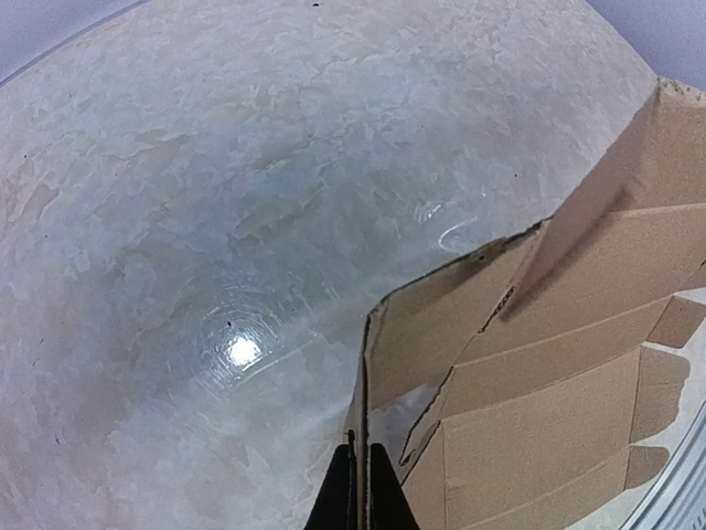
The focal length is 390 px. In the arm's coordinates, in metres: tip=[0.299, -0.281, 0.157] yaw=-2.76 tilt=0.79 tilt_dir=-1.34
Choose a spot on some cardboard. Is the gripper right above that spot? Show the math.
Cardboard: at (565, 402)
Going straight down, the gripper lands at: (322, 419)
Gap right in the image ~ 0.169 m
Gap up in the image ~ -0.002 m
Image right, in the arm's axes = (cos(yaw), sin(yaw)) = (cos(-2.76), sin(-2.76)) = (-0.928, -0.372)
Image up, in the arm's axes = (-sin(yaw), cos(yaw)) = (0.372, -0.928)
Move = gap right * image right + gap up * image up = 0.169 * (-0.928, -0.372) + (-0.002) * (0.372, -0.928) = (-0.158, -0.061) m
New position = tip + move = (0.299, -0.281) + (-0.158, -0.061) = (0.141, -0.342) m
Distance to move = sqrt((-0.158)**2 + (-0.061)**2) = 0.169 m
Lined up (within 0.02 m)? 0.169 >= 0.02, so no
